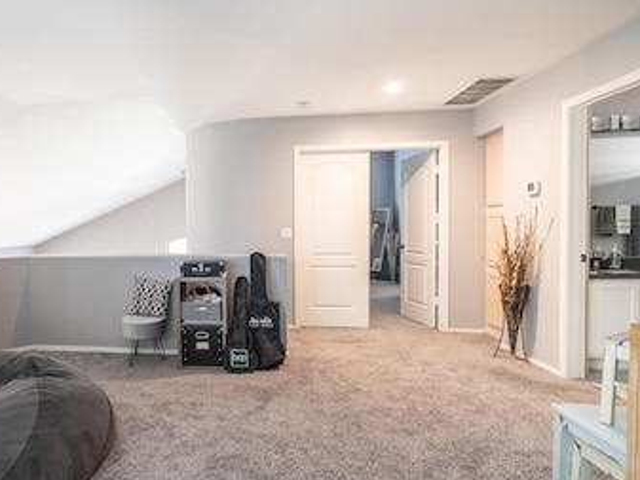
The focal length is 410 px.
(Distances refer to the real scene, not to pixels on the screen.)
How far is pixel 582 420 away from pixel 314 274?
335 centimetres

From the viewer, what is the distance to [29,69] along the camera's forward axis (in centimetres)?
264

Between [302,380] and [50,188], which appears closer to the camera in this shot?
[302,380]

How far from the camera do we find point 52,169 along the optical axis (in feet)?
15.2

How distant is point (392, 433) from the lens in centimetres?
244

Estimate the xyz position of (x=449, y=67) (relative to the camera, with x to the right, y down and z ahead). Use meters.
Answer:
(0.92, -1.37, 3.55)

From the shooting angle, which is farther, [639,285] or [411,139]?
[411,139]

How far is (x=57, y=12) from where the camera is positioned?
1998 millimetres

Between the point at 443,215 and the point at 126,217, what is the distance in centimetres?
631

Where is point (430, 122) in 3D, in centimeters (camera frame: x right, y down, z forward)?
(108, -130, 488)

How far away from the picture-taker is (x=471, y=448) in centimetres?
238

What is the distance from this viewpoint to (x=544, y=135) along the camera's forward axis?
3.89 meters

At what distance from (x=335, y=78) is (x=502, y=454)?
9.28 feet

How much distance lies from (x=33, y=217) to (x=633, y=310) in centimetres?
718

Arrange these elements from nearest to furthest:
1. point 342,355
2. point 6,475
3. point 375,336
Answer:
point 6,475, point 342,355, point 375,336

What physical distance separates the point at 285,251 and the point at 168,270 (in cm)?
158

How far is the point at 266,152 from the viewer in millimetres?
4676

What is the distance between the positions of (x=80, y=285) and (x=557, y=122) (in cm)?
421

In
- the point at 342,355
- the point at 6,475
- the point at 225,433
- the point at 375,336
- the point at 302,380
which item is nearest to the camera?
the point at 6,475

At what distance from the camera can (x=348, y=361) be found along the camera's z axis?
3.68 m

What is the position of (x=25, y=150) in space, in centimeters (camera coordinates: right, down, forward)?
(-336, -103, 391)

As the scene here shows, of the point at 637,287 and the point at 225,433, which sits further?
the point at 637,287

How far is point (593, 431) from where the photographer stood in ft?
5.47
